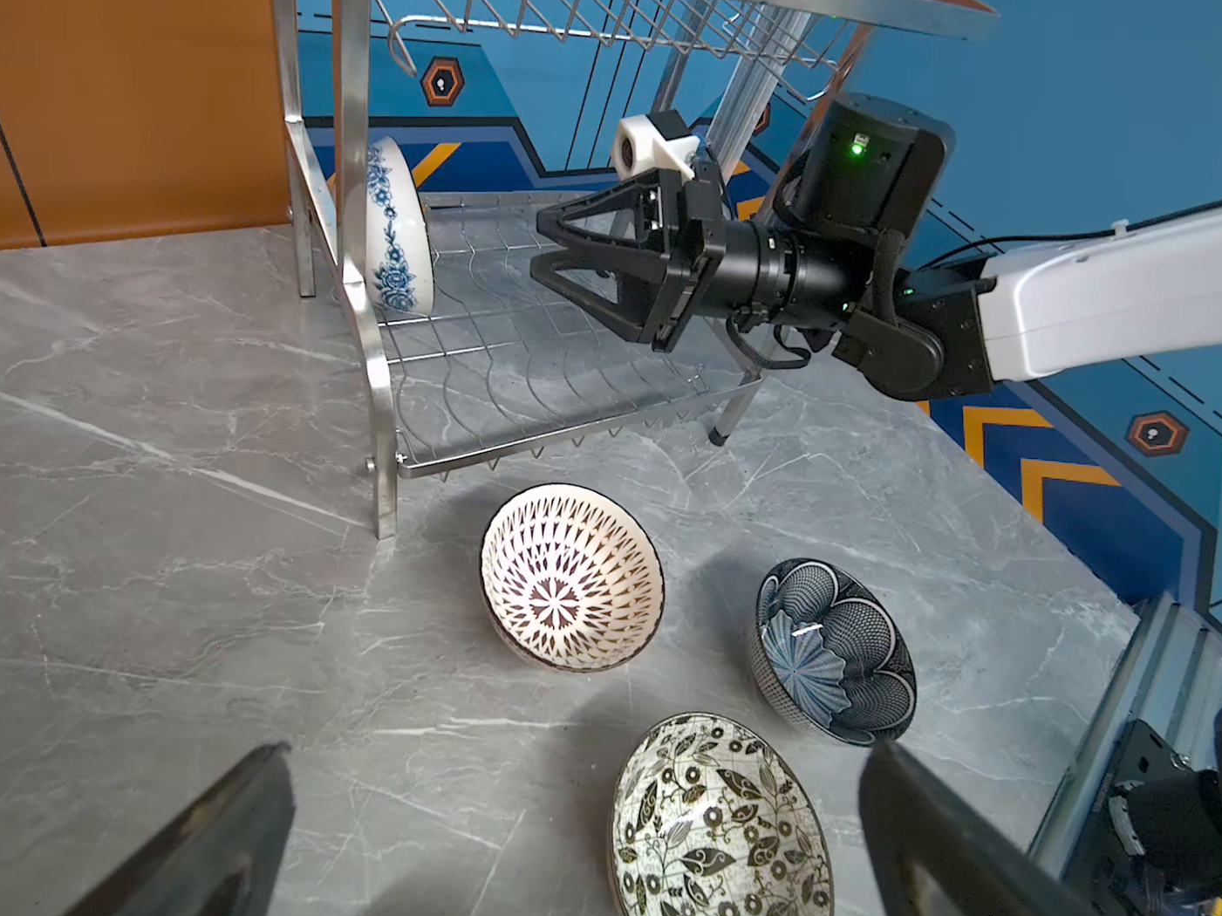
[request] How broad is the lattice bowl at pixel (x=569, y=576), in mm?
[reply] 110 millimeters
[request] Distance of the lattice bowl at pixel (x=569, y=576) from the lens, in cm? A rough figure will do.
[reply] 39 centimeters
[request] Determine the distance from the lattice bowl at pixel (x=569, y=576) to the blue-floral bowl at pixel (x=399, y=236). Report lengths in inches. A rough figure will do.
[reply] 9 inches
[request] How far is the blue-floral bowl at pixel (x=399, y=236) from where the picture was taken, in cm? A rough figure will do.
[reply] 39 centimeters
